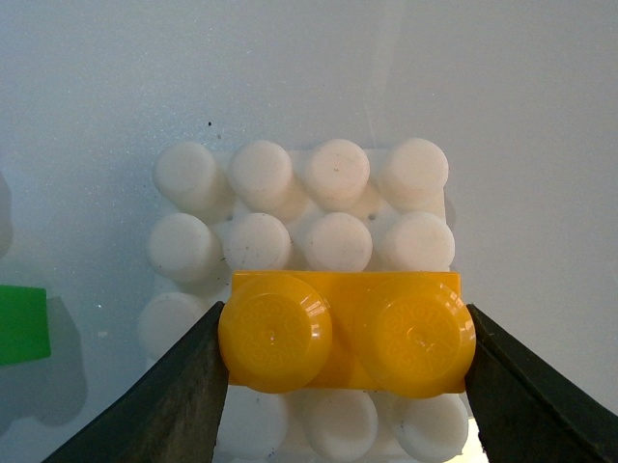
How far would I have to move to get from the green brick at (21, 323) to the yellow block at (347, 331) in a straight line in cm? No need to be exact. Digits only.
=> 14
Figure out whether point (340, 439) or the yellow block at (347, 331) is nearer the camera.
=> yellow block at (347, 331)
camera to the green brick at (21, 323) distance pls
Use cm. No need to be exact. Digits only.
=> 15
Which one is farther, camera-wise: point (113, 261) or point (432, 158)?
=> point (113, 261)
